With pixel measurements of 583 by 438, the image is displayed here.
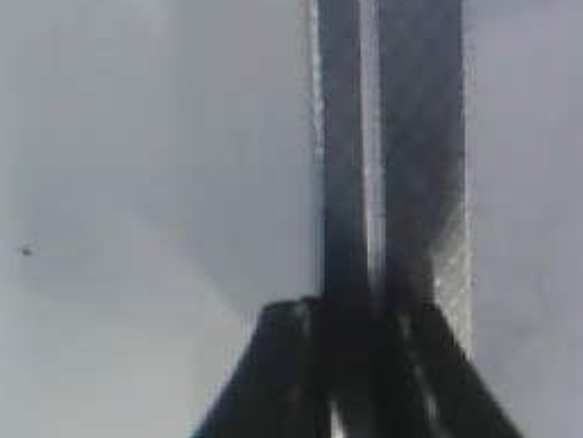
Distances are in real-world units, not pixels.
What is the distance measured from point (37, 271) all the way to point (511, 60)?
0.06 meters

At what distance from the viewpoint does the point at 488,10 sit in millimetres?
112

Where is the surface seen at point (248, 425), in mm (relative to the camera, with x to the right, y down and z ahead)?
(-3, 16, 93)

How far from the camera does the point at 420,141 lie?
0.12m

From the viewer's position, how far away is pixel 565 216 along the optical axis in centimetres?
11.8

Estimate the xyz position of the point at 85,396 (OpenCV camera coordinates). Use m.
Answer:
(-0.023, 0.019, 0.127)

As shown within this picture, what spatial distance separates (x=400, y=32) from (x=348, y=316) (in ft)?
0.10

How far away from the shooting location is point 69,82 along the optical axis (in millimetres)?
115

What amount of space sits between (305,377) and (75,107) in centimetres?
3.8

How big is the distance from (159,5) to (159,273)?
0.03m

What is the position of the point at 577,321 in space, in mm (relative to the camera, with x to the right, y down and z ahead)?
(31, 11, 121)

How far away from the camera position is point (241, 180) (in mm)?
119

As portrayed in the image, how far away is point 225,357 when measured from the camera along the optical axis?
12.5 centimetres

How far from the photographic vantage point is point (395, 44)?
0.11 meters

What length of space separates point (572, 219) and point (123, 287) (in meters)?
0.05

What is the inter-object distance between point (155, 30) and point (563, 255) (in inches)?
1.93

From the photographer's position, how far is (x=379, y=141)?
0.12 m

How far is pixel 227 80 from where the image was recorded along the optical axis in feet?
0.38
